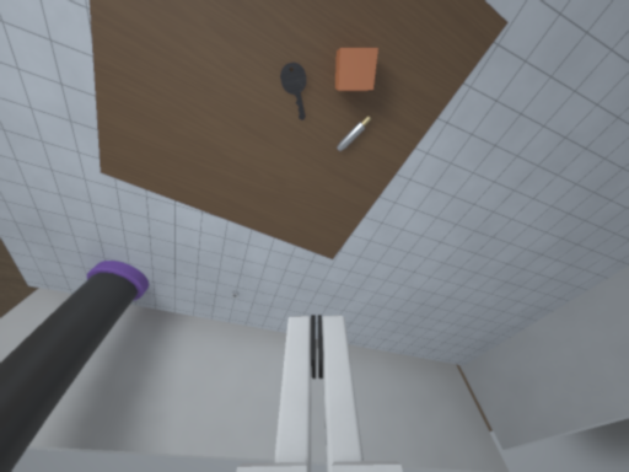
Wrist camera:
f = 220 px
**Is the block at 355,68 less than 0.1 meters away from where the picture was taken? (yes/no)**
no

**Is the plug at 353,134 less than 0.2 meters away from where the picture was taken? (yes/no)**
no

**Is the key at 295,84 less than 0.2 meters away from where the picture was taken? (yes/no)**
no

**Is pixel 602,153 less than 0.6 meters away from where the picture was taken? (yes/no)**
yes

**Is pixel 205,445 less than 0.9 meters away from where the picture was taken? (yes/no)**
yes

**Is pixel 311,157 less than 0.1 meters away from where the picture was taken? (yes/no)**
no

